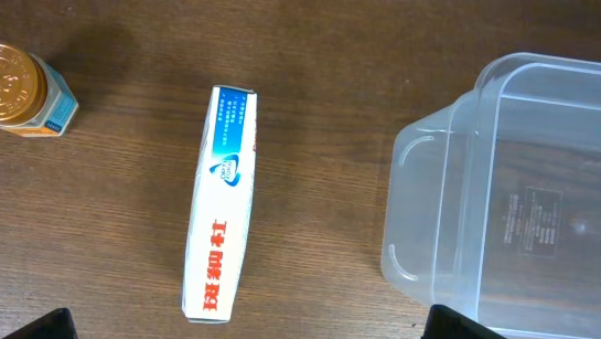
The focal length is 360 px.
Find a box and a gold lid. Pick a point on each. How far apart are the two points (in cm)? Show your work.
Box: pixel (222, 202), depth ≈ 18.7 cm
Gold lid: pixel (1, 81), depth ≈ 17.3 cm
Offset in the image plane ≈ 12.2 cm
Depth offset = 18.7 - 17.3 = 1.4 cm
Distance = sqrt(offset in the image plane^2 + depth offset^2) = sqrt(12.2^2 + 1.4^2) = 12.3 cm
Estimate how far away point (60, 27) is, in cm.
22.6
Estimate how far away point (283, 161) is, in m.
0.240
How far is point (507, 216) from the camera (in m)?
0.255
